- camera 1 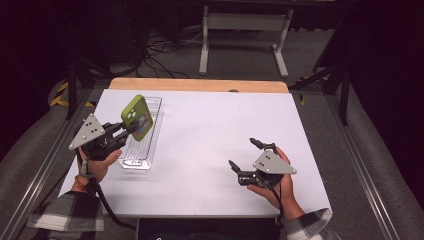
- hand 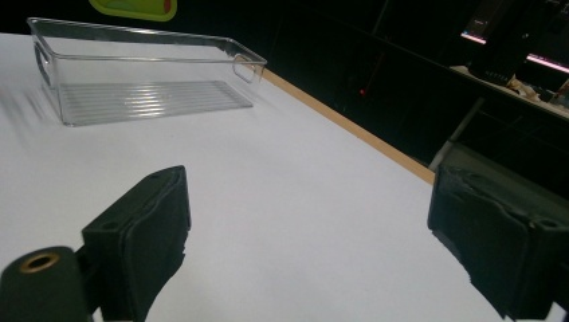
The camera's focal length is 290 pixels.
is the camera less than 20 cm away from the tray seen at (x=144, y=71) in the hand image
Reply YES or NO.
NO
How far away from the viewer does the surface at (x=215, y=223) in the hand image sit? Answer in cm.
25
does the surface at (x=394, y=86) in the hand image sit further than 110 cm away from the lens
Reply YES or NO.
YES
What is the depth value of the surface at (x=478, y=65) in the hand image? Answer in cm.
110
